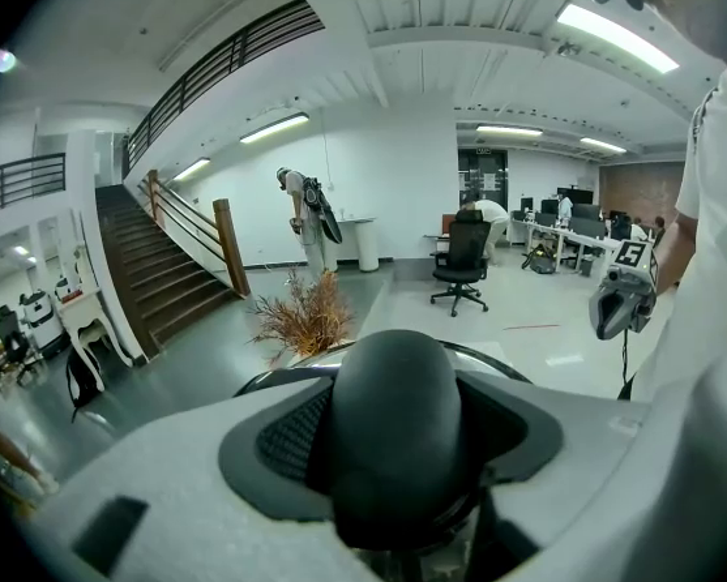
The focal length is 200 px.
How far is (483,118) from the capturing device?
7.601 feet

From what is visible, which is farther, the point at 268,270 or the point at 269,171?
the point at 268,270

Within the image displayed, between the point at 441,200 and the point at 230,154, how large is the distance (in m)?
4.06

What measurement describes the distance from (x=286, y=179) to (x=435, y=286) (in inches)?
94.26

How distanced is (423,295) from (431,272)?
2.076 ft

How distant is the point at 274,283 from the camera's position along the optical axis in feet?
9.48

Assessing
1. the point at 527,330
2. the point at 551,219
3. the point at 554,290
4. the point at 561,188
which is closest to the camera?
the point at 527,330

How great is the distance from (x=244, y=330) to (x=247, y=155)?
3.31 metres

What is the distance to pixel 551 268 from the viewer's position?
2495 mm

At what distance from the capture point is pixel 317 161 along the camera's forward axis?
278.8 cm

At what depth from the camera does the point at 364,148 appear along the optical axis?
2.54 meters

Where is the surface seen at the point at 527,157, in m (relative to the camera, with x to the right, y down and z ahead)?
(4.081, -3.414, 3.343)

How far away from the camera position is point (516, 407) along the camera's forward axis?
0.202ft

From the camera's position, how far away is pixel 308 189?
6.680 feet

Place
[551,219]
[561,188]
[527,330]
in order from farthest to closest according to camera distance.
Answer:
[561,188]
[551,219]
[527,330]

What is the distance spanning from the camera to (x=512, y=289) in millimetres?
2304

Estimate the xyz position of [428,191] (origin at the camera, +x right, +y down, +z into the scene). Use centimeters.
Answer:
(93.3, -147.0, 257.7)

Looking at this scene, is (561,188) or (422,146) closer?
(422,146)

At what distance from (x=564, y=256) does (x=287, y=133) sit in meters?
5.84

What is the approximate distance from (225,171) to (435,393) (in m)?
4.91

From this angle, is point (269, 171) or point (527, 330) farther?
point (269, 171)

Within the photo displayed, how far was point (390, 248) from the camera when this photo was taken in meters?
3.07

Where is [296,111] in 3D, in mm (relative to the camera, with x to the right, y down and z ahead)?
(-1120, -2766, 2365)
